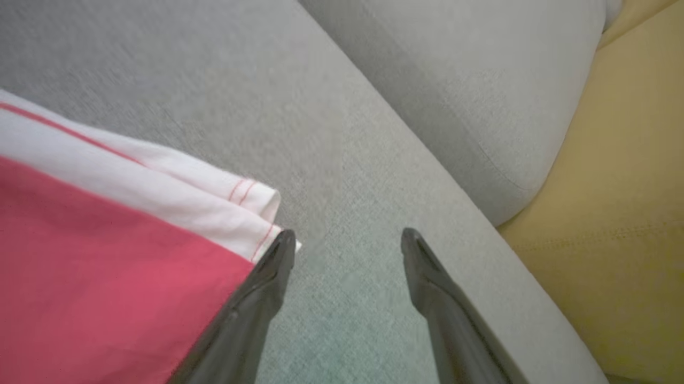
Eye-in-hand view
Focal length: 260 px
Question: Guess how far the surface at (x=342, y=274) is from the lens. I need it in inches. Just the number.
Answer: 6.9

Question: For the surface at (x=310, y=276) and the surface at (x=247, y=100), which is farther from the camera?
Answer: surface at (x=247, y=100)

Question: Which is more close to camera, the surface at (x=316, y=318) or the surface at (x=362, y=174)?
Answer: surface at (x=316, y=318)

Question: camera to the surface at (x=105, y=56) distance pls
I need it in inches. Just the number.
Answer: 6.5

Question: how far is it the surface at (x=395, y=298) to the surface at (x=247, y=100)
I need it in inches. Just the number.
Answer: 7.2

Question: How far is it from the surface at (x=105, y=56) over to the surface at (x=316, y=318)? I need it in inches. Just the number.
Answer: 8.6

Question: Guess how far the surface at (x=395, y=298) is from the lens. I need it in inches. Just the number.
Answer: 7.4

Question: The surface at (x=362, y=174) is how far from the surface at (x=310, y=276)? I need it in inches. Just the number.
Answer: 3.8

